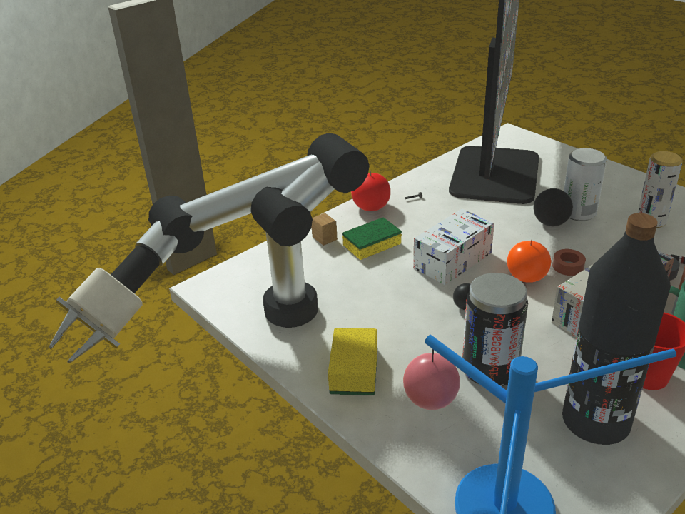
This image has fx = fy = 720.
What's the camera depth reading for the spot at (435, 126)?
(a) 358.7 centimeters (b) 196.9 centimeters (c) 653.7 centimeters (d) 108.0 centimeters
Answer: a
Taking the bottle at (616, 334) as the reference, how far behind it is the monitor at (507, 162) in depth?
(a) 71.2 centimeters (b) 152.3 centimeters (c) 696.5 centimeters (d) 325.7 centimeters
Answer: a
The ball at (553, 207) is how far from the camera?
(a) 76.0 centimeters (b) 129.2 centimeters
Answer: b
How far is the ball at (553, 207) located from the bottle at (616, 334)?
(a) 51.2 centimeters (b) 30.7 centimeters
Answer: a
Can you tell how much farther the camera is from the spot at (607, 118) than from the can at (660, 185)?
(a) 79.6 centimeters (b) 231.2 centimeters (c) 135.7 centimeters (d) 46.7 centimeters
Answer: b
